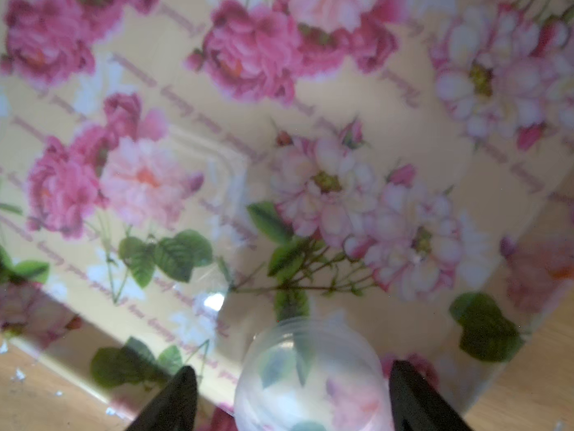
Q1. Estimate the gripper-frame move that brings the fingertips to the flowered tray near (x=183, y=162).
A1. left 3.8 cm, up 6.3 cm and forward 3.2 cm

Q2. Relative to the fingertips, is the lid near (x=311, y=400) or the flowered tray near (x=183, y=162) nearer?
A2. lid

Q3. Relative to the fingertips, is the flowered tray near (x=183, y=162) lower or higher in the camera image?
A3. higher

